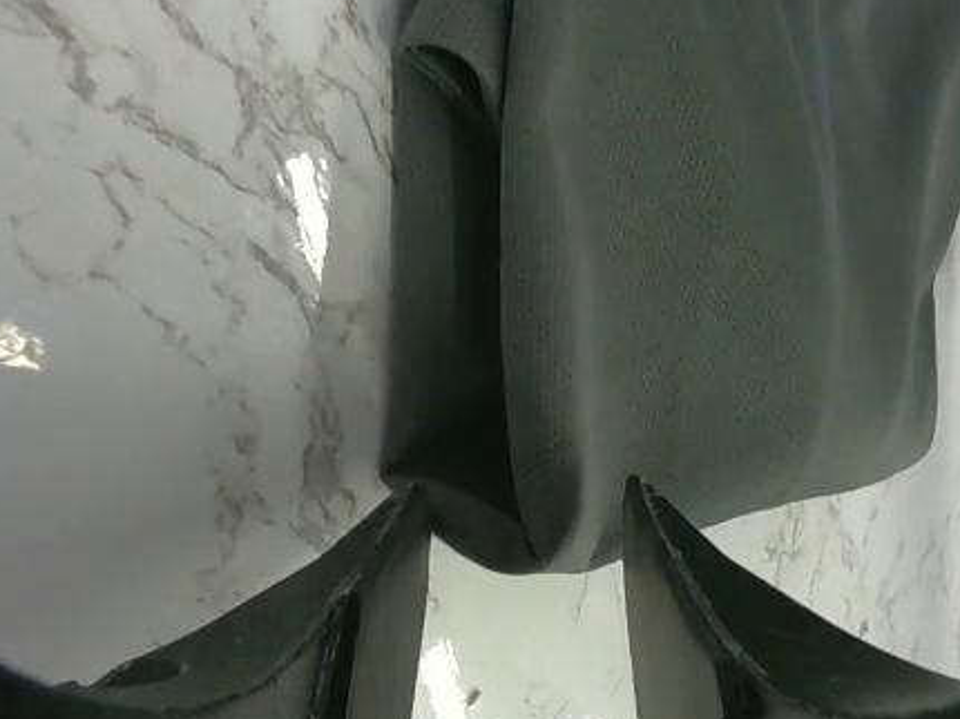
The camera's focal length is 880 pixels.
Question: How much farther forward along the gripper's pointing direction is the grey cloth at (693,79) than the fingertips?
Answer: 0.087 m more.

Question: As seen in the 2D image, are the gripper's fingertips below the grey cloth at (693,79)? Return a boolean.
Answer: True.

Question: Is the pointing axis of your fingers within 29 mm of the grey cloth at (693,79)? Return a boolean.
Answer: False

